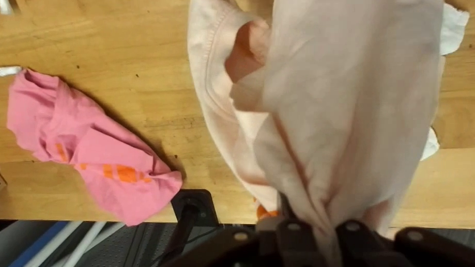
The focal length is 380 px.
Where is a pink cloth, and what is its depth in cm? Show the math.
Position in the image: (102, 148)
Edge pixels: (9, 87), (164, 206)
Size in the image = √((164 − 9)² + (206 − 87)²) = 195 px
Real size ≈ 30.9 cm
Distance from the camera = focal length × real size ÷ size in the image = 380 × 30.9 ÷ 195 = 60.2 cm
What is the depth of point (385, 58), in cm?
17.8
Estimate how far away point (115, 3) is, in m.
0.492
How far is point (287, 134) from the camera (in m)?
0.173
